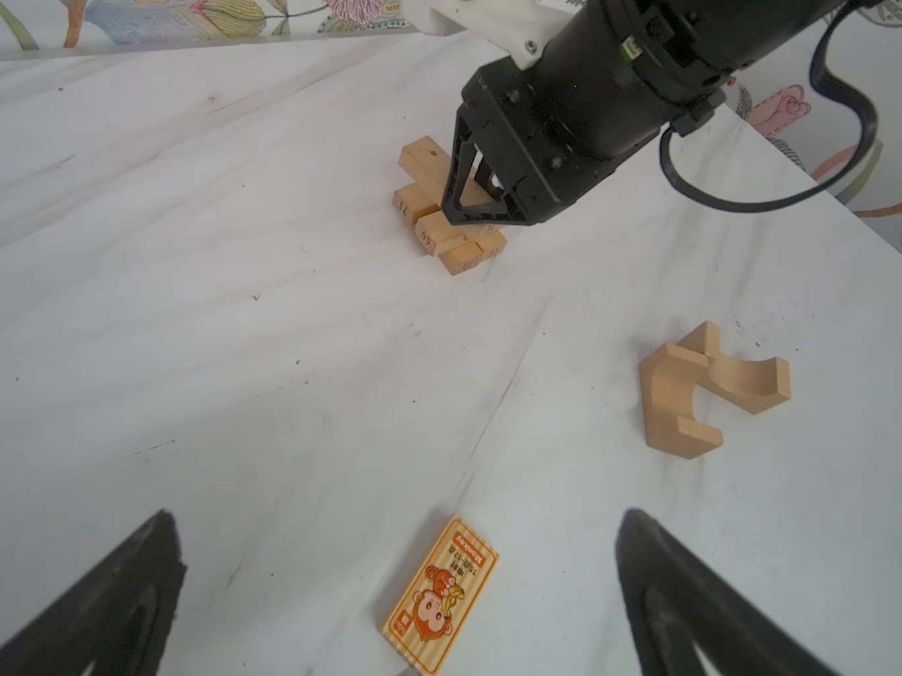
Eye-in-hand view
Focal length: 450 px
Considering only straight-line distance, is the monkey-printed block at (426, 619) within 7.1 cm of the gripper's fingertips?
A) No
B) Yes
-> A
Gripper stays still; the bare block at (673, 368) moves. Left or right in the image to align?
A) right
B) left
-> B
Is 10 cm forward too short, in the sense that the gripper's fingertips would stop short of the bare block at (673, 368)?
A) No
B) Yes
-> B
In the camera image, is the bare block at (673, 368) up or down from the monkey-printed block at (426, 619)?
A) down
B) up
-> B
